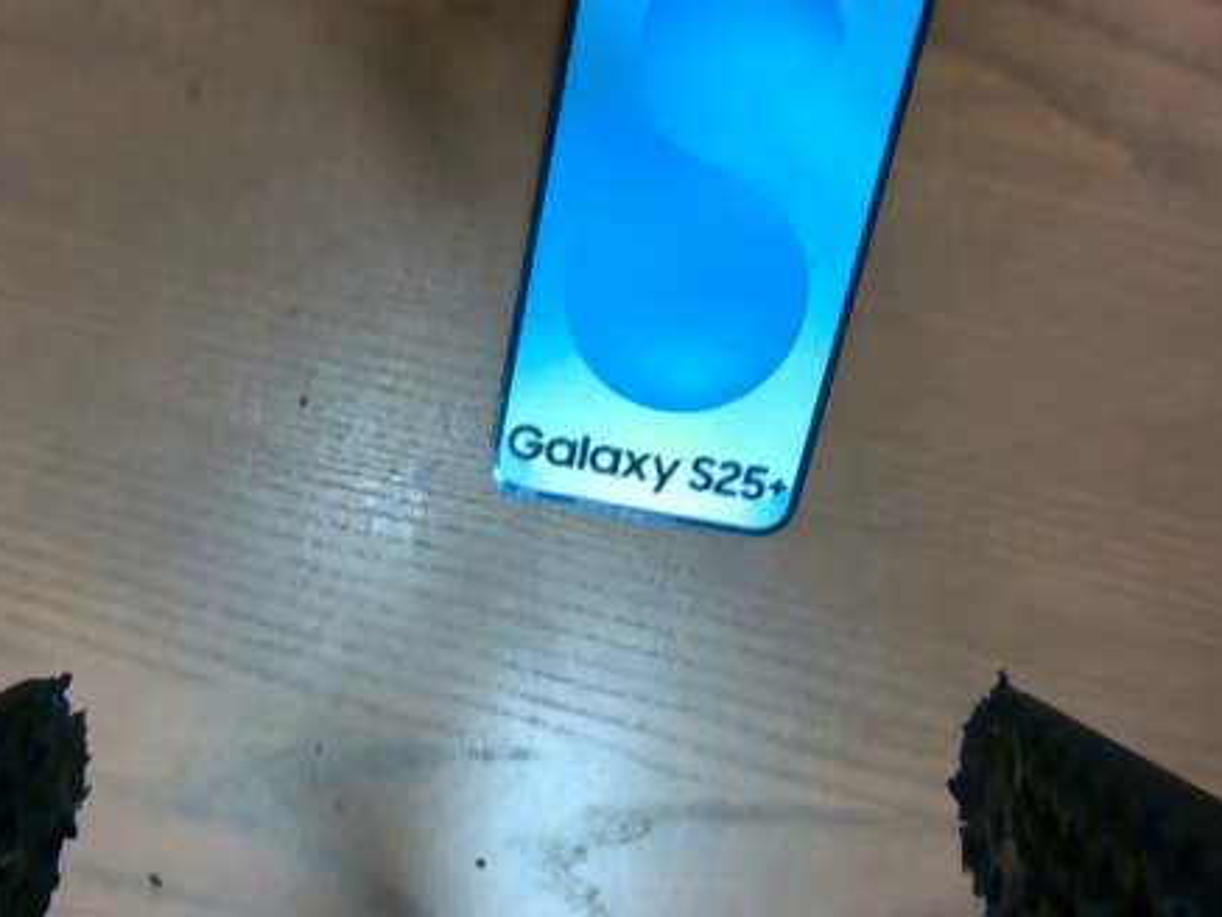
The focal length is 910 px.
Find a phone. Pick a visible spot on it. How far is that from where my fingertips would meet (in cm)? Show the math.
Where the fingertips would meet: at (518, 736), depth ~ 9.5 cm
Phone: at (748, 20), depth ~ 19.0 cm
Ahead = object depth - fingertip depth = 19.0 - 9.5 = 9.5 cm
Right of the fingertips ~ 4.7 cm
Down from the fingertips ~ -11.7 cm
Distance = sqrt(ahead**2 + right**2 + down**2) = sqrt(9.5**2 + 4.7**2 + (-11.7)**2) = 15.8 cm
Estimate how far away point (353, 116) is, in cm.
20.6
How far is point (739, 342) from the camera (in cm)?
20.9
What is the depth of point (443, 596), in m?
0.239
